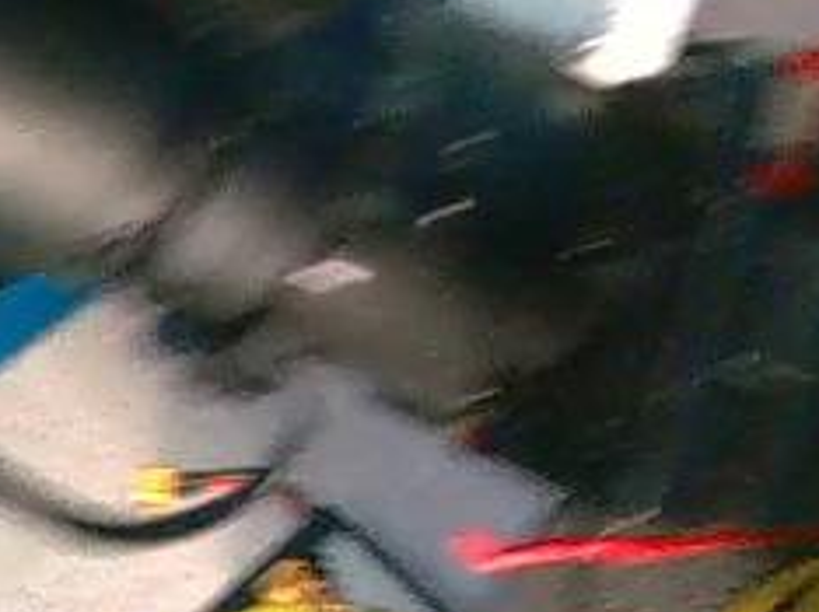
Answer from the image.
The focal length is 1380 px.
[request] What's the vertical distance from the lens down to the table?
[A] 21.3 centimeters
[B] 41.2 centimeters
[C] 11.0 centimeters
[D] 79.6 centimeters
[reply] B
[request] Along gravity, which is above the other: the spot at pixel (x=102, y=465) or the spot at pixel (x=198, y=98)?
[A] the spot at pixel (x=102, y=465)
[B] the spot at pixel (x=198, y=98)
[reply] B
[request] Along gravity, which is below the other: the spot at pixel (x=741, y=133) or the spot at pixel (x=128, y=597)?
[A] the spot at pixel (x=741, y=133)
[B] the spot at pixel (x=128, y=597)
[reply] B
